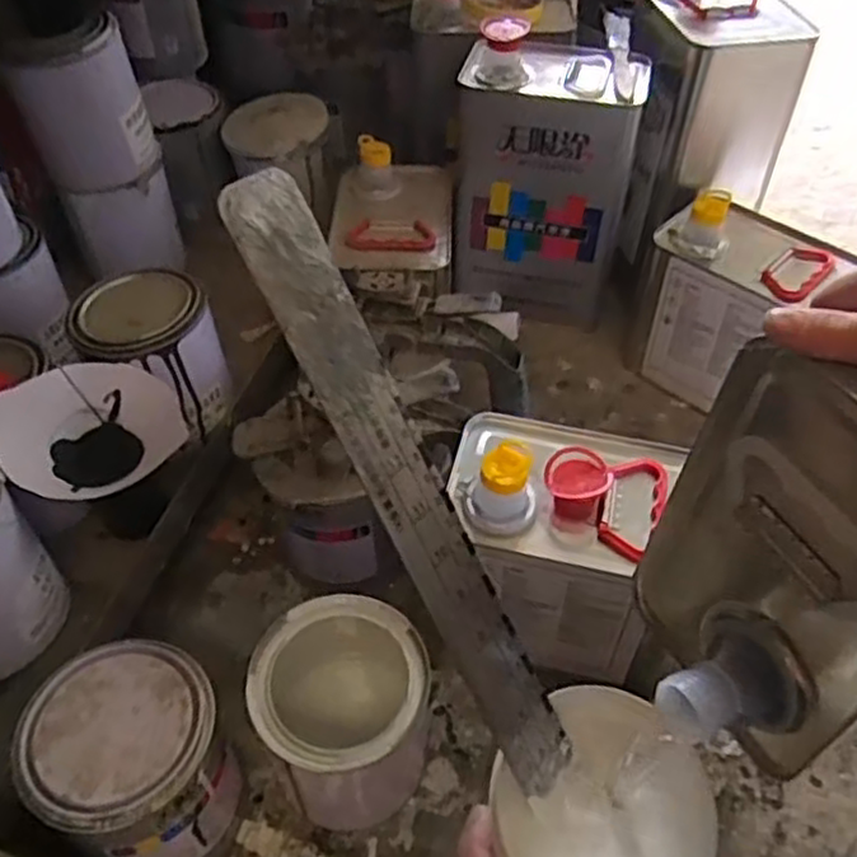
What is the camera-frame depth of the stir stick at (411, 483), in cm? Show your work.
Edges: (247, 175), (551, 787)
Actual span parallel to the image plane ≈ 25.2 cm
Apparent span = √((551 - 247)² + (787 - 175)²) = 683 px
Focal length ≈ 800 px
Distance = focal length × actual span / apparent span = 800 × 25.2 / 683 = 29.5 cm
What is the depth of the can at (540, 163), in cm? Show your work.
Edges: (548, 43), (548, 320)
Actual span parallel to the image plane ≈ 28.4 cm
Apparent span = 320 - 43 = 277 px
Distance = focal length × actual span / apparent span = 800 × 28.4 / 277 = 82.0 cm
